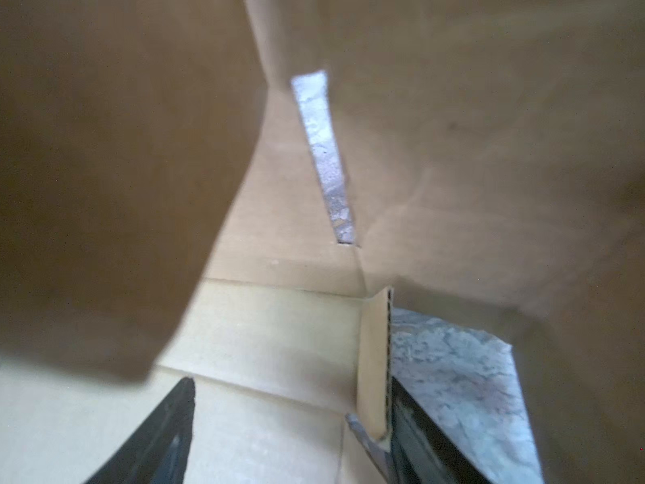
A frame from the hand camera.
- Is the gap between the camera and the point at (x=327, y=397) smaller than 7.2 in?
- yes
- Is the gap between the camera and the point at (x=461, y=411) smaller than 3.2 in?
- no
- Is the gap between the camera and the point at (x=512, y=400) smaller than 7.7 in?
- yes
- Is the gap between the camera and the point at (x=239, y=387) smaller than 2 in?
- no
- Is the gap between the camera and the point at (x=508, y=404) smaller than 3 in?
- no
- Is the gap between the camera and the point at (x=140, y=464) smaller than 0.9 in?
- no
